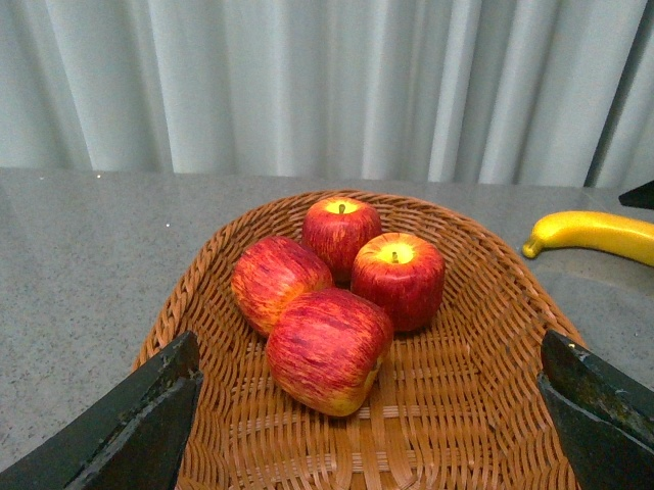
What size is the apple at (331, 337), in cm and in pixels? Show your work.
True size ≈ 6.6 cm
Edge pixels: (300, 401), (353, 295)
Size in the image = sqrt((353 - 300)^2 + (401 - 295)^2) = 119 px
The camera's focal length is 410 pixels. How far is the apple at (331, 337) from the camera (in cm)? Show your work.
Distance from the camera = focal length * true size / size in the image = 410 * 6.6 / 119 = 22.7 cm
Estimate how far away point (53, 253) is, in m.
0.42
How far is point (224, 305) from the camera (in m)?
0.29
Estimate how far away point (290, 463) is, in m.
0.22
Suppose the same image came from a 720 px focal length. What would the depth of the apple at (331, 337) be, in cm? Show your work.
Distance from the camera = focal length * true size / size in the image = 720 * 6.6 / 119 = 39.9 cm
